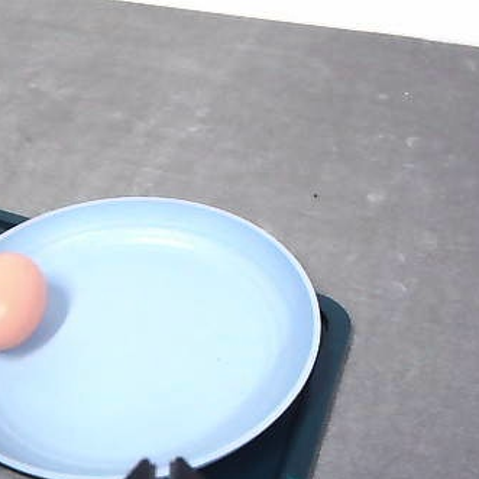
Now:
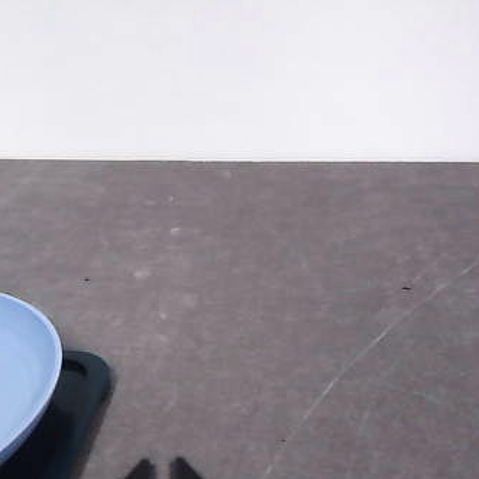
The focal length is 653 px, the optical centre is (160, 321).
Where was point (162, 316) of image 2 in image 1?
[401, 258]
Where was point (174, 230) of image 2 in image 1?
[411, 141]
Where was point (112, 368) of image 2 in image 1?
[350, 317]
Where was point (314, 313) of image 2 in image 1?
out of view
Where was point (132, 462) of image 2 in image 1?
[375, 432]
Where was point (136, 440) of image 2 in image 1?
[378, 408]
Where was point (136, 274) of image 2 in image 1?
[370, 196]
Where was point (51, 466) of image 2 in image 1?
[299, 425]
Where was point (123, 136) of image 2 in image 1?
[356, 2]
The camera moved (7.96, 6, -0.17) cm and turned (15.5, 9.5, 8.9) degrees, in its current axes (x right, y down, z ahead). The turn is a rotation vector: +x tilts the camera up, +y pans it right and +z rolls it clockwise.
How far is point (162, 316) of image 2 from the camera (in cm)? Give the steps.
Match in image 1: (401, 258)
Lens distortion: small
Without the rotation = (401, 258) rotated by (-15.5, -9.5, -8.9) degrees = (286, 407)
Disparity in x = 286 − 162 = 124 px
Pixels from centre = 286 − 160 = 126 px
Depth = (focal length × move right − pixels from centre × move ahead) / disparity = (653 × 7.96 − 126 × (-0.17)) / 124 = (5197.88 − (-21.42)) / 124 = 5219.3 / 124 = 42.1 cm
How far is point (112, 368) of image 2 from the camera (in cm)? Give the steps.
Match in image 1: (350, 317)
Lens distortion: small
Without the rotation = (350, 317) rotated by (-15.5, -9.5, -8.9) degrees = (252, 473)
Disparity in x = 252 − 112 = 140 px
Pixels from centre = 252 − 160 = 92 px
Depth = (focal length × move right − pixels from centre × move ahead) / disparity = (653 × 7.96 − 92 × (-0.17)) / 140 = (5197.88 − (-15.64)) / 140 = 5213.52 / 140 = 37.2 cm
